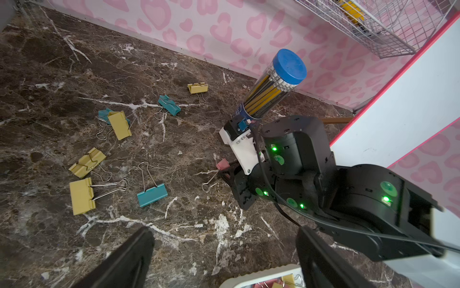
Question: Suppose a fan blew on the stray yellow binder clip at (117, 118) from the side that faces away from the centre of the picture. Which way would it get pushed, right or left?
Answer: Right.

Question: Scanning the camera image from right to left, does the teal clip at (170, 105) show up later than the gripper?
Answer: Yes.

